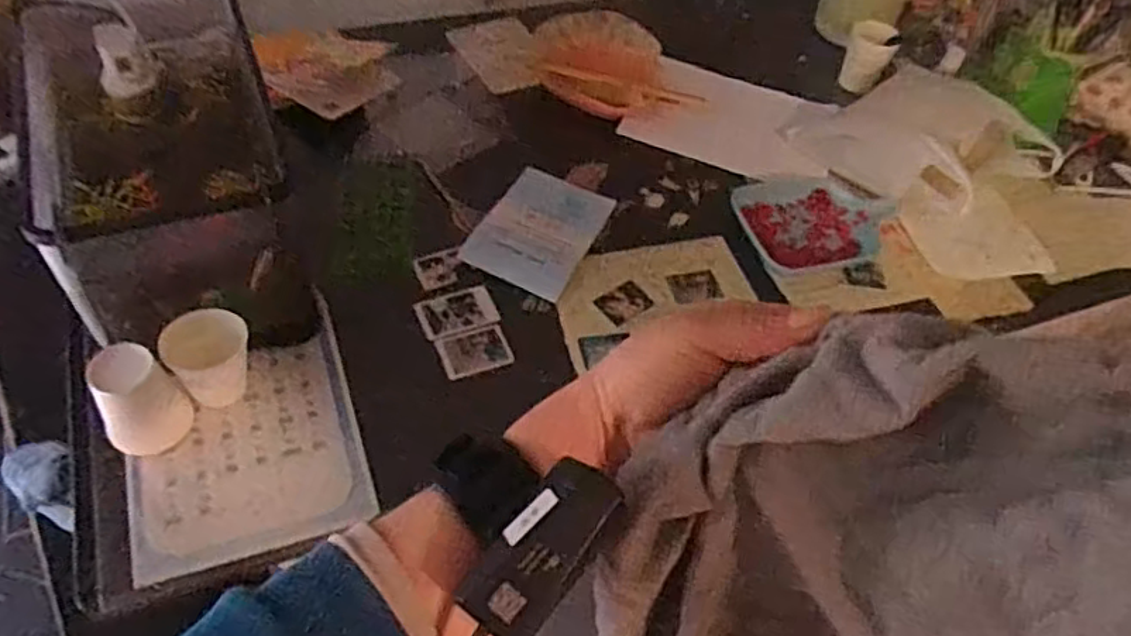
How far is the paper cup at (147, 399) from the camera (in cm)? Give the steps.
Edge pixels: (96, 353), (174, 447)
Physical span ≈ 11.5 cm
Apparent span = sqrt((174 - 96)^2 + (447 - 353)^2) = 122 px
Focal length ≈ 790 px
Distance = focal length * physical span / apparent span = 790 * 11.5 / 122 = 74.5 cm
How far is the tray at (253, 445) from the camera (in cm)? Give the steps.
Edge pixels: (125, 476), (354, 409)
Physical span ≈ 23.6 cm
Apparent span = sqrt((354 - 125)^2 + (476 - 409)^2) = 239 px
Distance = focal length * physical span / apparent span = 790 * 23.6 / 239 = 78.0 cm
